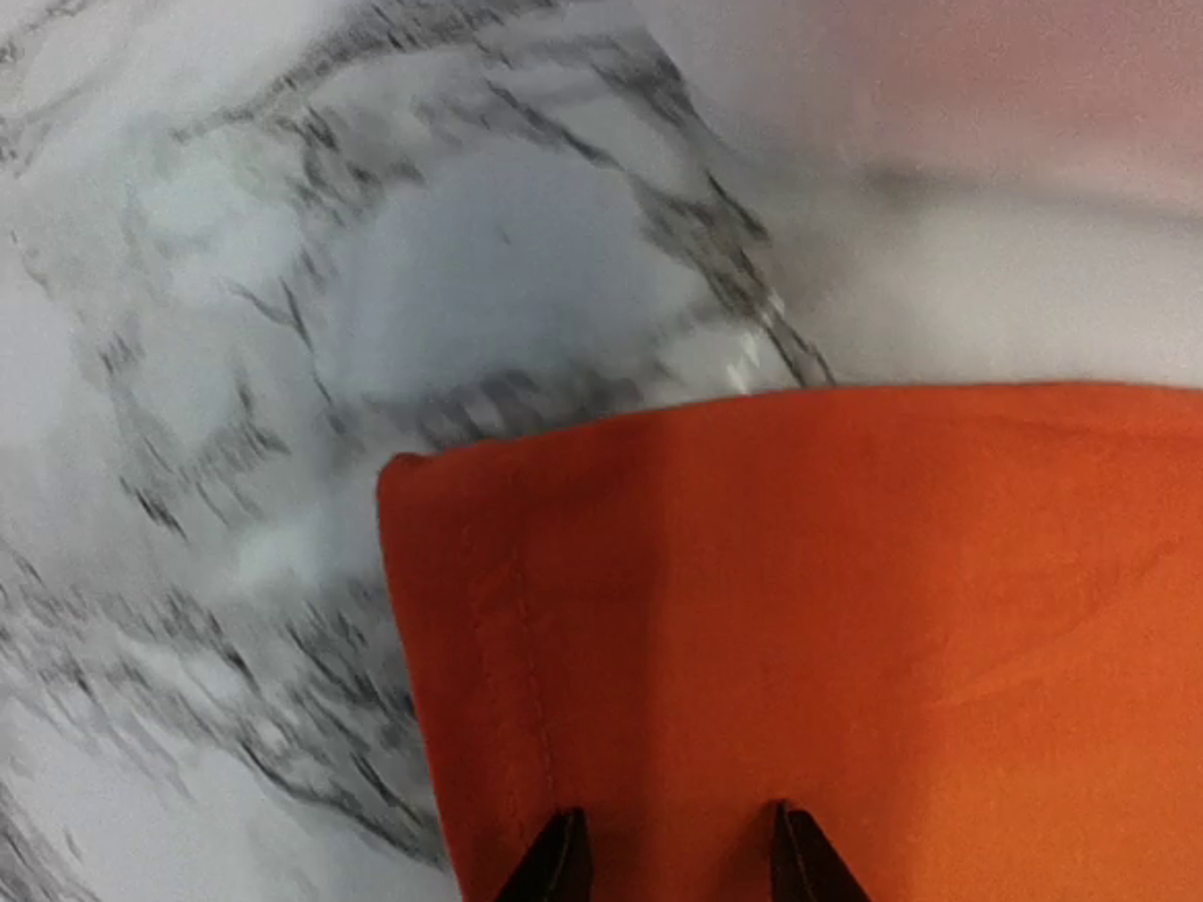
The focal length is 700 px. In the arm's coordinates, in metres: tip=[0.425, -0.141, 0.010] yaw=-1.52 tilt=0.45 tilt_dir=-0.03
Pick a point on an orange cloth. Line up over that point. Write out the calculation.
Orange cloth: at (997, 628)
Spot straight below the gripper: (679, 839)
Error right in the image ≈ 0.049 m
Error up in the image ≈ 0.031 m
Image right, in the arm's axes = (cos(yaw), sin(yaw)) = (cos(-1.52), sin(-1.52)) = (0.051, -0.999)
Image up, in the arm's axes = (-sin(yaw), cos(yaw)) = (0.999, 0.051)
Move = error right × image right + error up × image up = 0.049 × (0.051, -0.999) + 0.031 × (0.999, 0.051) = (0.033, -0.047) m
Target = tip + move = (0.425, -0.141) + (0.033, -0.047) = (0.458, -0.188) m
Length of the move = √(0.033² + (-0.047)²) = 0.057 m
Lined up already (within 0.02 m)? 0.057 ≥ 0.02, so no
